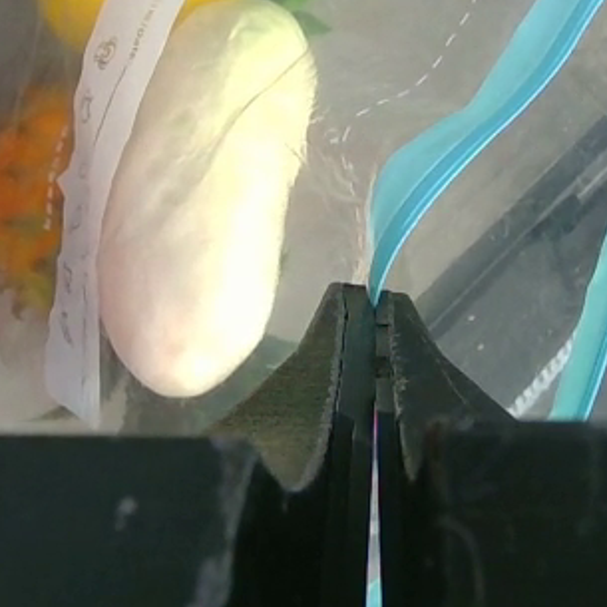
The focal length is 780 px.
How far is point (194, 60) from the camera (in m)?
0.230
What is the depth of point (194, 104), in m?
0.227
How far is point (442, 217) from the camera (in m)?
0.513
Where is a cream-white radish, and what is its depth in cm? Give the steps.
Position in the image: (215, 148)
Opposite edges: (116, 177), (286, 212)
Apparent span = √((286 - 116)² + (212 - 177)²) = 174 px
Physical span ≈ 5.0 cm
Depth = focal length × physical span / apparent span = 780 × 5.0 / 174 = 22.4 cm
